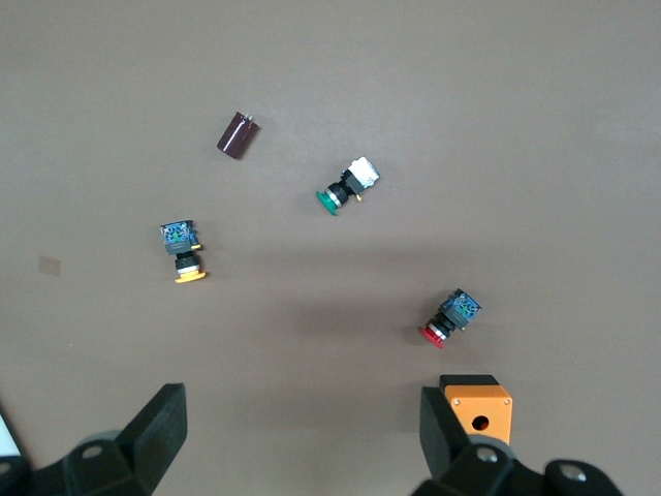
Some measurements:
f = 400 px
[request] What's the distance from my viewpoint to pixel [575, 277]?
[reply] Pixel [575, 277] sits about 53.7 cm away.
[request] Could you work out the distance between pixel [492, 288] and pixel [433, 298]?
[reply] It's about 8.1 cm.
[request] how far apart pixel [19, 47] and pixel [258, 271]
[reply] Estimated: 41.2 cm.
